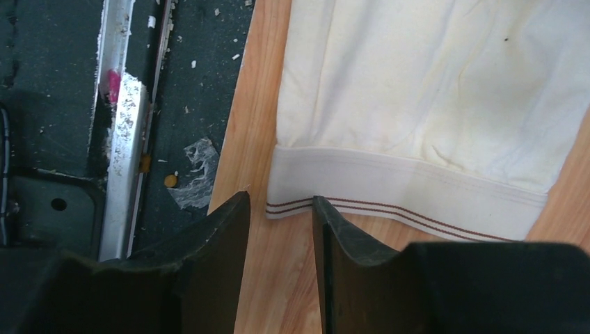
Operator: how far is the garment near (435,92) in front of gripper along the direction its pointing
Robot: Along where the gripper points, the separation between its tips and the garment is 4.2 centimeters.
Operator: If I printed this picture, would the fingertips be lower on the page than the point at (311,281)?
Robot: No.
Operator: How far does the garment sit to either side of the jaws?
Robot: The side offset from the fingertips to the garment works out to 7.8 centimeters right.
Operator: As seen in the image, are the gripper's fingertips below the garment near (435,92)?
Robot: Yes.
